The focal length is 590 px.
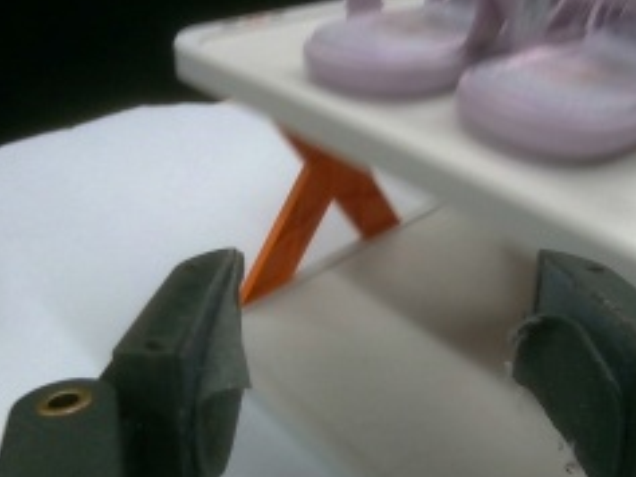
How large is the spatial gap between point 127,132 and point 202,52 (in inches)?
14.02

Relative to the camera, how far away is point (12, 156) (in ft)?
1.661

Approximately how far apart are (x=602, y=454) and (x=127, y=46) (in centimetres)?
123.7

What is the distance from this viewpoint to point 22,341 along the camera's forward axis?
33.3 cm

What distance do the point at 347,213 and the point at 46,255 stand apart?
20.5 cm

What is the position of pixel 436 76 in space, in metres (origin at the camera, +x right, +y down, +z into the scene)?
(0.039, -0.053, 0.192)

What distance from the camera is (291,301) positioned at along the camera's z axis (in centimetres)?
35.3

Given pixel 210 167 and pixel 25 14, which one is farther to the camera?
pixel 25 14

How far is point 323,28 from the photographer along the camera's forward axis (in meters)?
0.212

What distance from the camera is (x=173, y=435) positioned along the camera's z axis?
0.236 feet

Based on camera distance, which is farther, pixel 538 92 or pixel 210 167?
pixel 210 167

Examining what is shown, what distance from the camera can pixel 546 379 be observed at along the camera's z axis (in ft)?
0.306

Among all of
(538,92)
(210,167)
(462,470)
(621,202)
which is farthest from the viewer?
(210,167)

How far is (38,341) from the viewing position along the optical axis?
1.092ft

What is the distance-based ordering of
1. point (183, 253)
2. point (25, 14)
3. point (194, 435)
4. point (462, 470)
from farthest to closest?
point (25, 14)
point (183, 253)
point (462, 470)
point (194, 435)

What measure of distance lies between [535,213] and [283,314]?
0.225 m

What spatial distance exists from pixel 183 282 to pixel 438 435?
225 millimetres

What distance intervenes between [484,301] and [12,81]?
3.252ft

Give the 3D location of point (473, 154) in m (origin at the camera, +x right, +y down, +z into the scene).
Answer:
(0.042, -0.023, 0.158)

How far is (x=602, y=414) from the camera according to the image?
0.078 metres

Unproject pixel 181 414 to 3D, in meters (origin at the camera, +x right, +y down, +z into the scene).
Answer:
(-0.017, 0.022, 0.072)

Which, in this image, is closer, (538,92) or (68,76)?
(538,92)

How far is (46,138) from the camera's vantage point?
53.9 centimetres
